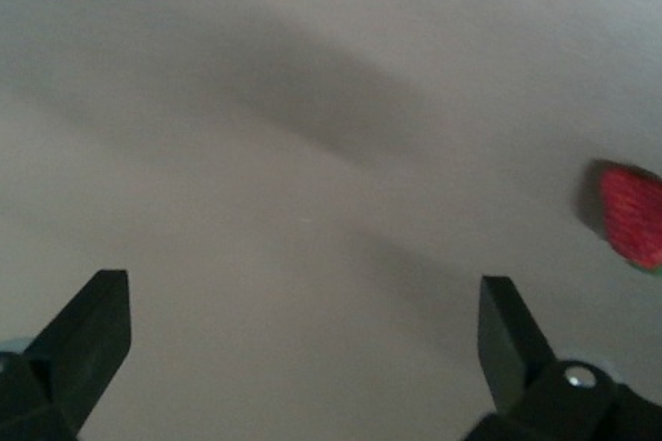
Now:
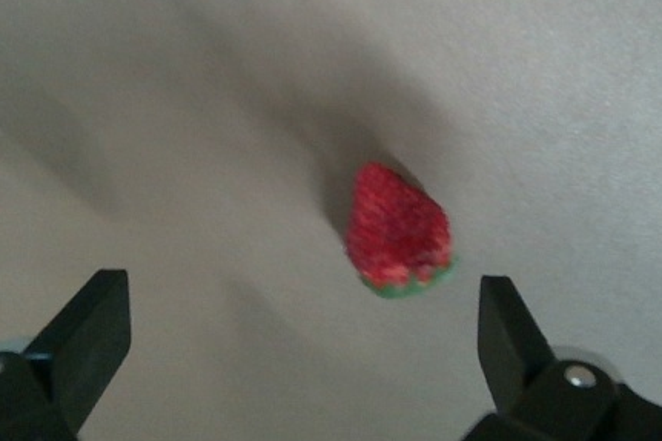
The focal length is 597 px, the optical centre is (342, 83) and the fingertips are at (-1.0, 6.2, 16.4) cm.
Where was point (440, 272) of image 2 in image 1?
out of view
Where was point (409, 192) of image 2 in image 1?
[657, 190]
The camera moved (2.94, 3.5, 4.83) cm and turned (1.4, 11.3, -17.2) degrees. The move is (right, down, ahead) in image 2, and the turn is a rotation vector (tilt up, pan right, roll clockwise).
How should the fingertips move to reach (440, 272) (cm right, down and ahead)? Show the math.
Match in image 1: out of view, so can't triangulate
Estimated depth ≈ 17.0 cm
Right of the camera = (x − centre x) × depth / focal length = (440 − 342) × 17.0 / 597 = 2.8 cm
Down from the camera = (y − centre y) × depth / focal length = (272 − 83) × 17.0 / 597 = 5.4 cm
From the fingertips = (right, down, depth) − fingertips = (2.8, 5.4, 17.0) − (-1.0, 6.2, 16.4) = (3.8, -0.8, 0.6) cm
If I closed now, would that point be between the fingertips? maybe
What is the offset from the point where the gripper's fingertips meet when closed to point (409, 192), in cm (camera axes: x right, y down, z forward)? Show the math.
Match in image 1: (657, 190)
Lens distortion: small
With the camera's turn undone = (657, 190) rotated by (-1.4, -11.3, 17.2) degrees = (479, 263)
Shift in y = 263 − 192 = 71 px
Pixels from centre = 263 − 83 = 180 px
Depth = (focal length × move down − pixels from centre × move ahead) / shift = (597 × 3.5 − 180 × 4.83) / 71 = (2089.5 − 869.4) / 71 = 1220.1 / 71 = 17.2 cm
Right of the camera = (x − centre x) × depth / focal length = (409 − 342) × 17.2 / 597 = 1.9 cm
Down from the camera = (y − centre y) × depth / focal length = (192 − 83) × 17.2 / 597 = 3.1 cm
From the fingertips = (right, down, depth) − fingertips = (1.9, 3.1, 17.2) − (-1.0, 6.2, 16.4) = (2.9, -3.1, 0.8) cm
If I closed now, would that point be between the fingertips? no
